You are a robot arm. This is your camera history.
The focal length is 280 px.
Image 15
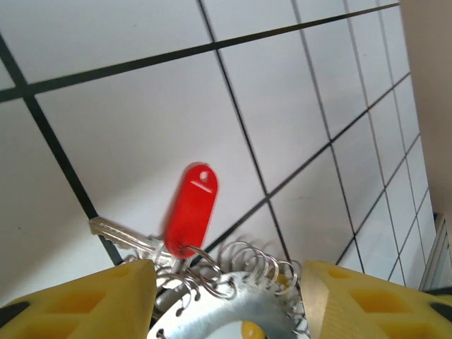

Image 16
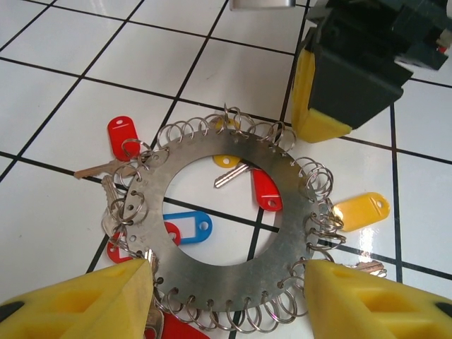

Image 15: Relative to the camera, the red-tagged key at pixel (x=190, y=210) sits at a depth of 14.2 cm.
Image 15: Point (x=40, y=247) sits 10.1 cm from the camera.
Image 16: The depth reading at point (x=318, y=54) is 16.8 cm.
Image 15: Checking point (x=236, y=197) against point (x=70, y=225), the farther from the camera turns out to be point (x=236, y=197).
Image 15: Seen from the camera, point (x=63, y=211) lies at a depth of 10.6 cm.
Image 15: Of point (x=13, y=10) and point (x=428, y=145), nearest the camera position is point (x=13, y=10).
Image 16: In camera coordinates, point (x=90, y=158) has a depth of 22.7 cm.
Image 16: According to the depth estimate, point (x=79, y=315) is 6.1 cm from the camera.
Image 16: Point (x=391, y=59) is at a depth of 16.5 cm.
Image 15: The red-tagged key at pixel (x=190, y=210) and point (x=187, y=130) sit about 4.2 cm from each other.
